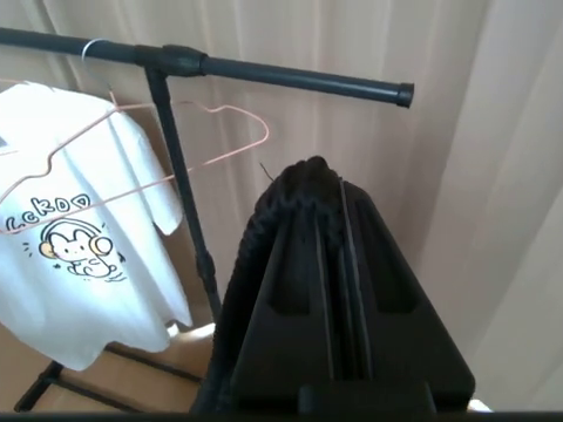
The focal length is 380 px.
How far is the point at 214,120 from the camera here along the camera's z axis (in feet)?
2.652

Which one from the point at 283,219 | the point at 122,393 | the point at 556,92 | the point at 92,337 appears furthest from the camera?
the point at 122,393

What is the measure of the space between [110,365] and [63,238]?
780 mm

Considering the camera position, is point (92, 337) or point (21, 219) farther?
point (92, 337)

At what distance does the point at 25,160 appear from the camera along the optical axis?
721 millimetres

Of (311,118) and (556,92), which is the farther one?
(311,118)

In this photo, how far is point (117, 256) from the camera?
2.928 ft

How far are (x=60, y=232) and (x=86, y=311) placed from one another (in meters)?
0.280

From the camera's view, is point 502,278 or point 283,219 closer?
point 283,219

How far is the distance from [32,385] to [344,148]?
1384 millimetres

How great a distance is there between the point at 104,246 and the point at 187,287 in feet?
1.444

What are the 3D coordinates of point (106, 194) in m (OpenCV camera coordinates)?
(-0.370, -0.036, 0.827)

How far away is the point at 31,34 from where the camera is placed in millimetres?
496

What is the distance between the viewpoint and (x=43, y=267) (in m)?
0.887

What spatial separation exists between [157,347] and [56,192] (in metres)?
0.537

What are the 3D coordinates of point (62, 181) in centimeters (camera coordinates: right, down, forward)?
(-42.9, -5.9, 77.0)

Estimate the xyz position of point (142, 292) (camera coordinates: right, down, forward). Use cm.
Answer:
(-35.3, 20.9, 99.0)

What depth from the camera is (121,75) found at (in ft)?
2.637

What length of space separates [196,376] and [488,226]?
109.4 centimetres

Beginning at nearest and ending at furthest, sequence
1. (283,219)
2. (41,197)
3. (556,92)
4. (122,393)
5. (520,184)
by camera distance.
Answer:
(283,219), (556,92), (520,184), (41,197), (122,393)

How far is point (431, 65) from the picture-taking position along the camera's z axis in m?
0.583

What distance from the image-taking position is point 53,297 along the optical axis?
3.050 feet

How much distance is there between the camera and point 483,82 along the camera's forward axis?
560mm
